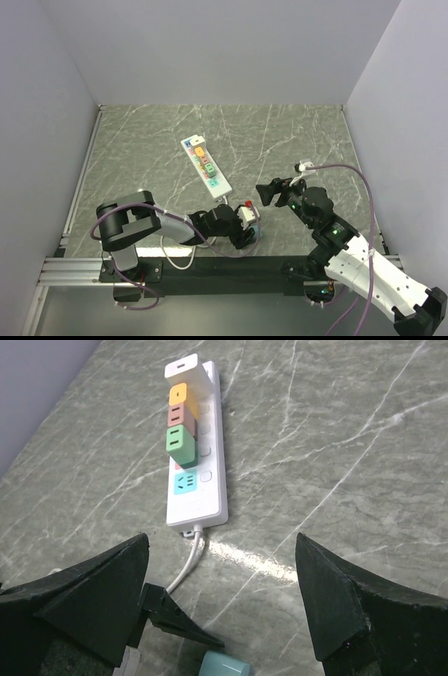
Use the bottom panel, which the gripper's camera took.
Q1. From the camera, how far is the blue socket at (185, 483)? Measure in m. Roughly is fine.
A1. 0.38 m

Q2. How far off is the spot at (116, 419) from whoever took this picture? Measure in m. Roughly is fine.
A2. 0.57 m

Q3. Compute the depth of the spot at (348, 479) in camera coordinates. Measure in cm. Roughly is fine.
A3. 33 cm

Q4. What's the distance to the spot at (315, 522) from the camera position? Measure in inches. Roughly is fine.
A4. 13 in

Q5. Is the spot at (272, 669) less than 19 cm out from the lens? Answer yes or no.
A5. No

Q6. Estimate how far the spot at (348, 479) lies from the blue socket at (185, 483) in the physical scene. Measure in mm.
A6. 208 mm

